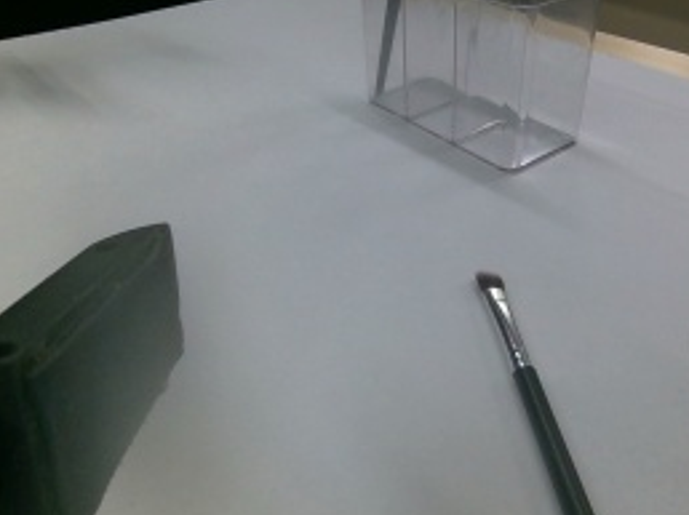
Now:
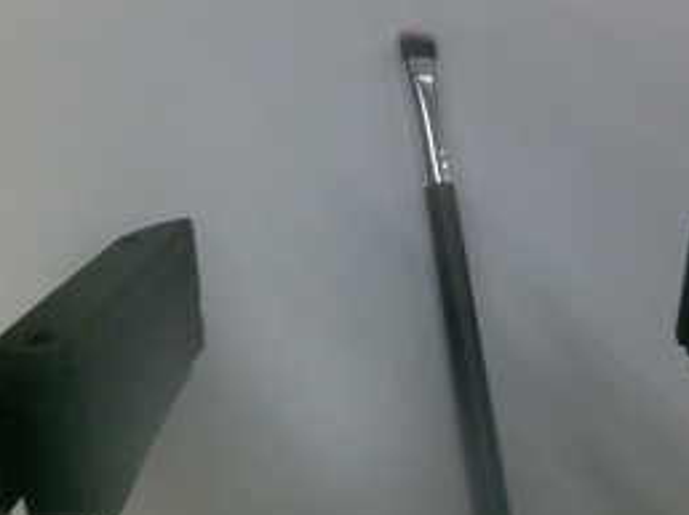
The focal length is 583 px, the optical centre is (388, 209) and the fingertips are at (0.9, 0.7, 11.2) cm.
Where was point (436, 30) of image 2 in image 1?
[502, 274]
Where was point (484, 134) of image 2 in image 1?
[551, 339]
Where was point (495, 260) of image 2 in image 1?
[579, 426]
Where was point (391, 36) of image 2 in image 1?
[469, 276]
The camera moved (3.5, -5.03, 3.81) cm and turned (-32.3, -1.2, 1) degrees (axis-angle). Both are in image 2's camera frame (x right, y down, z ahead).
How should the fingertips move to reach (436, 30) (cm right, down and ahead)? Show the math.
Same point in image 1: (502, 274)
Lens distortion: small
Without the rotation = (502, 274) rotated by (32.3, 1.2, -1) degrees = (526, -78)
Shift in y = -78 - 30 = -108 px
Pixels from centre = -78 - 209 = -287 px
Depth = (focal length × move down - pixels from centre × move ahead) / shift = (583 × (-5.03) - (-287) × 3.81) / (-108) = (-2932.49 - (-1093.47)) / (-108) = -1839.02 / (-108) = 17.0 cm
Right of the camera = (x - centre x) × depth / focal length = (436 - 388) × 17.0 / 583 = 1.4 cm
Down from the camera = (y - centre y) × depth / focal length = (30 - 209) × 17.0 / 583 = -5.2 cm
From the fingertips = (right, down, depth) - fingertips = (1.4, -5.2, 17.0) - (0.9, 0.7, 11.2) = (0.5, -5.9, 5.8) cm
Between the fingers? no
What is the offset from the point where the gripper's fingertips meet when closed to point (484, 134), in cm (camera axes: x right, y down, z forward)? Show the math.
Same point in image 1: (551, 339)
Lens distortion: small
Without the rotation = (551, 339) rotated by (32.3, 1.2, -1) degrees = (570, -4)
Shift in y = -4 - 134 = -138 px
Pixels from centre = -4 - 209 = -213 px
Depth = (focal length × move down - pixels from centre × move ahead) / shift = (583 × (-5.03) - (-213) × 3.81) / (-138) = (-2932.49 - (-811.53)) / (-138) = -2120.96 / (-138) = 15.4 cm
Right of the camera = (x - centre x) × depth / focal length = (484 - 388) × 15.4 / 583 = 2.5 cm
Down from the camera = (y - centre y) × depth / focal length = (134 - 209) × 15.4 / 583 = -2.0 cm
From the fingertips = (right, down, depth) - fingertips = (2.5, -2.0, 15.4) - (0.9, 0.7, 11.2) = (1.6, -2.7, 4.2) cm
Between the fingers? no
